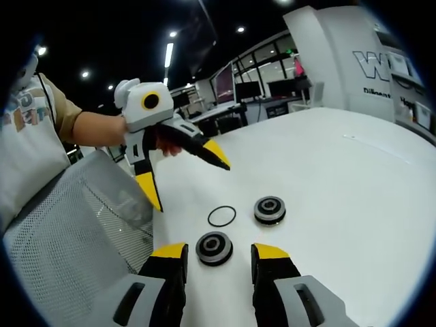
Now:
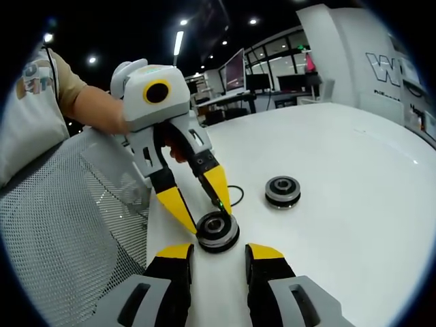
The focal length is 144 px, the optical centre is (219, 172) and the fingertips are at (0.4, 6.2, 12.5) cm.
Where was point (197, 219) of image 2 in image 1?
[197, 238]
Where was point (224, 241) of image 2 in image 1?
[220, 256]
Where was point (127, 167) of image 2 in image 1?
[124, 186]
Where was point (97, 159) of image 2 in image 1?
[97, 181]
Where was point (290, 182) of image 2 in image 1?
[276, 202]
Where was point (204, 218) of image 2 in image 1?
[202, 238]
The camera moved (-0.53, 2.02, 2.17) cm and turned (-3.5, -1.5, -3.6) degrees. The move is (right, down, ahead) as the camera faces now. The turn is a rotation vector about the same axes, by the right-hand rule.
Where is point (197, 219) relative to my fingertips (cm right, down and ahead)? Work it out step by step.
Match in image 1: (197, 238)
Lens distortion: small
Without the rotation = (197, 238) rotated by (3.5, 1.5, 3.6) degrees = (198, 226)
Parallax in y = 226 - 219 = 7 px, too small to triangulate
Depth by eye ≈ 16.7 cm
Right of the camera ≈ -2.6 cm
Down from the camera ≈ 5.6 cm
Offset = (right, down, depth) - fingertips = (-2.6, 5.6, 16.7) - (0.4, 6.2, 12.5) = (-3.0, -0.6, 4.2) cm
Between the fingers? no
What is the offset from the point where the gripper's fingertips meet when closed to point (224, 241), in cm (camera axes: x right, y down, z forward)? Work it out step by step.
Match in image 1: (220, 256)
Lens distortion: too large to triangulate
Depth by eye ≈ 11.5 cm
Right of the camera ≈ 0.4 cm
Down from the camera ≈ 5.9 cm
Offset = (right, down, depth) - fingertips = (0.4, 5.9, 11.5) - (0.4, 6.2, 12.5) = (0.0, -0.3, -1.0) cm
Between the fingers? yes
